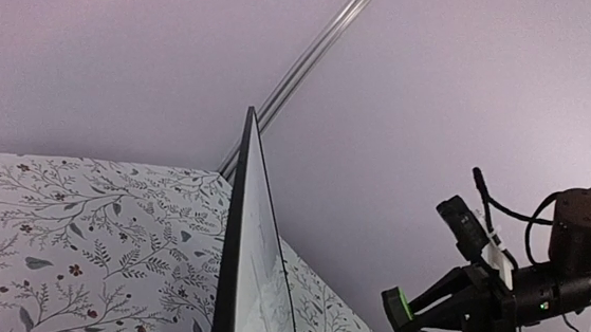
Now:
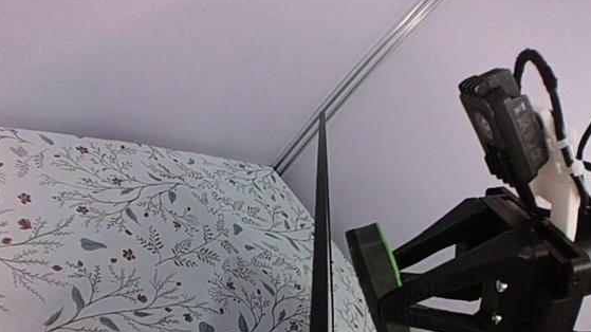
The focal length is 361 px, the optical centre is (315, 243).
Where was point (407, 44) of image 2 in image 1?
[346, 38]
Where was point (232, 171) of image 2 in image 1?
[177, 179]
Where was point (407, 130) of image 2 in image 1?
[351, 123]
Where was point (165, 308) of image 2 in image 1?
[116, 321]
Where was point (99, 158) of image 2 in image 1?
[41, 174]
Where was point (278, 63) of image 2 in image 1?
[216, 66]
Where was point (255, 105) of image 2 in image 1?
[195, 109]
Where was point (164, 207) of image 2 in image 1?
[109, 220]
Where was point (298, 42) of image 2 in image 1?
[235, 43]
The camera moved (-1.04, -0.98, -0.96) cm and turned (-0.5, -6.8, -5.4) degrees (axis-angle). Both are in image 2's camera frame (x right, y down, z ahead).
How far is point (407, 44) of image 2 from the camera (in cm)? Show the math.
Same point in image 1: (346, 38)
Lens distortion: too large to triangulate
Depth ≈ 74.1 cm
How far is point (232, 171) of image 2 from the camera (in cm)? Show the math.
Same point in image 1: (177, 179)
Lens distortion: too large to triangulate
Depth ≈ 70.5 cm
